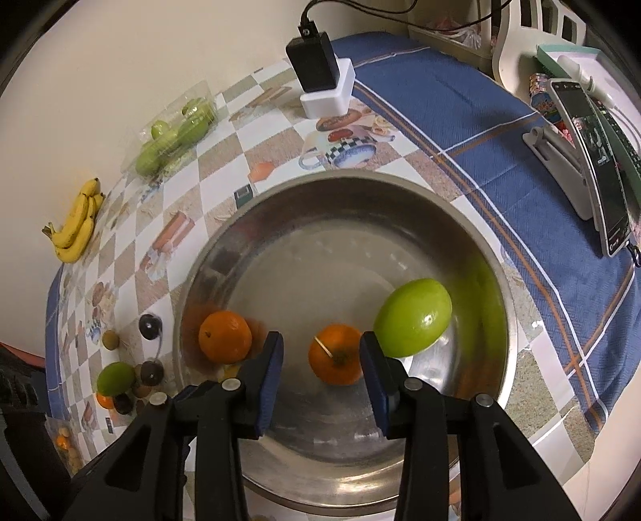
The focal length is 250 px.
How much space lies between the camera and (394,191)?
6.18 inches

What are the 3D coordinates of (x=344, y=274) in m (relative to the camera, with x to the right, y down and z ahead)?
(0.019, -0.001, 0.179)

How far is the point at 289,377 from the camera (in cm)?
16.8

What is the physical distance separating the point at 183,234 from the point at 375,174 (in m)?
0.214

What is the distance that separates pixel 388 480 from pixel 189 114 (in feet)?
1.472

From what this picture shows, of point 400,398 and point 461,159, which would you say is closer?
point 400,398

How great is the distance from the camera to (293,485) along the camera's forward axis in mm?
120

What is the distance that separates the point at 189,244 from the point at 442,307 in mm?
244

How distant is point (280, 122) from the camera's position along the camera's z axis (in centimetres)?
26.2

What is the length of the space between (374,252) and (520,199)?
14.4 cm

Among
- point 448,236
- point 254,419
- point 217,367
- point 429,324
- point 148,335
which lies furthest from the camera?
point 148,335

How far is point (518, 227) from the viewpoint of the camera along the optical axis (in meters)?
0.147

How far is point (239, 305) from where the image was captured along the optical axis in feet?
0.638

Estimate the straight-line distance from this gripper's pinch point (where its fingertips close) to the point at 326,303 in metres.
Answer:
0.051

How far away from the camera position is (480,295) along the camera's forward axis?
129 mm

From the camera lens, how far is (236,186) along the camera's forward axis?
0.243m

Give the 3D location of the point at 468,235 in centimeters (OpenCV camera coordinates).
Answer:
(9.2, -2.5, 13.0)

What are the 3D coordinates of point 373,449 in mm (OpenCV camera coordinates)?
(37, 118, 135)

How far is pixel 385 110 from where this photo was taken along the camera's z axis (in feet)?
0.727

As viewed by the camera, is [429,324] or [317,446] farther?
[317,446]

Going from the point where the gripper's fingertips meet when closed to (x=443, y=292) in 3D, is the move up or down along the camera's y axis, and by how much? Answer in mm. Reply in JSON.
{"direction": "up", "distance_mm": 27}

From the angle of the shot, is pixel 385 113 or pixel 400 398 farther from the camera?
pixel 385 113

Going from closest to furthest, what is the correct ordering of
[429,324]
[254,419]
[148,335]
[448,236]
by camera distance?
[254,419] < [429,324] < [448,236] < [148,335]

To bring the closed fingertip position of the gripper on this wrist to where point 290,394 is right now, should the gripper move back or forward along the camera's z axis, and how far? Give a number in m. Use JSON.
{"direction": "forward", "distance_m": 0.034}

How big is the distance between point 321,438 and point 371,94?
14.01 inches

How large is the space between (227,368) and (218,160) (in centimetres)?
24.7

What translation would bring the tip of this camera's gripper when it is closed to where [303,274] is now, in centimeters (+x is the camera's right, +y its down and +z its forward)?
(-1.3, -3.7, 5.9)
